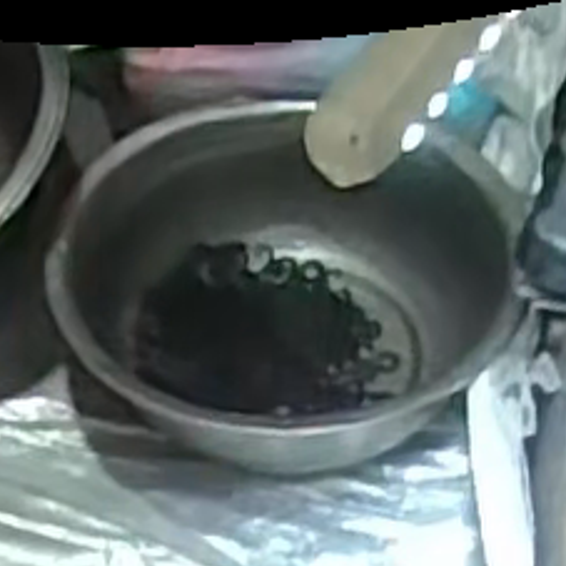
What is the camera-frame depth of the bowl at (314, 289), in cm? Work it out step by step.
Edges: (46, 295), (519, 295)
True size parallel to the image plane ≈ 17.2 cm
Size in the image = 519 - 46 = 473 px
Focal length ≈ 1510 px
Distance = focal length * true size / size in the image = 1510 * 17.2 / 473 = 54.9 cm
